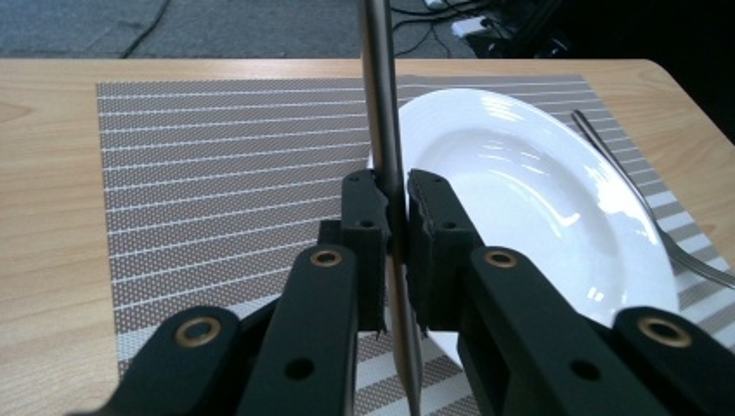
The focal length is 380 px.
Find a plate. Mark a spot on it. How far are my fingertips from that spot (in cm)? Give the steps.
Where the fingertips would meet: at (384, 191), depth ≈ 10.8 cm
Plate: at (538, 191), depth ≈ 27.7 cm
Ahead = object depth - fingertip depth = 27.7 - 10.8 = 16.9 cm
Right of the fingertips ≈ 12.1 cm
Down from the fingertips ≈ -0.8 cm
Straight-line distance = √(ahead² + right² + down²) = √(16.9² + 12.1² + (-0.8)²) = 20.8 cm
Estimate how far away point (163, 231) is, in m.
0.19
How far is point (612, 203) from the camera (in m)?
0.27
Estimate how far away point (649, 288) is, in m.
0.23
